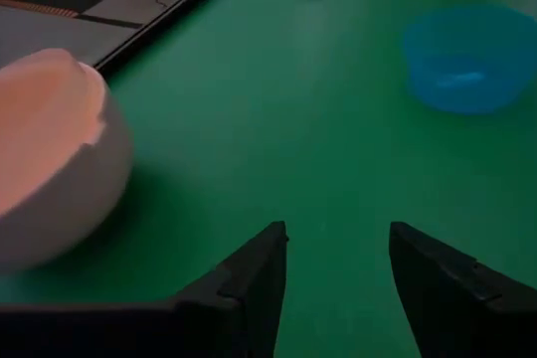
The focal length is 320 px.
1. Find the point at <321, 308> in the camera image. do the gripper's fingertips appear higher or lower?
Higher.
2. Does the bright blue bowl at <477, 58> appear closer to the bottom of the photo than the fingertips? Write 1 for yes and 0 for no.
0.
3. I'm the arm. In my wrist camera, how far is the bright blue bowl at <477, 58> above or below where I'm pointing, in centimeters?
Up: 6.3cm.
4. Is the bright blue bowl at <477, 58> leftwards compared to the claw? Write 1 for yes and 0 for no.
0
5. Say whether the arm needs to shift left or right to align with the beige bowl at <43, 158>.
Left.
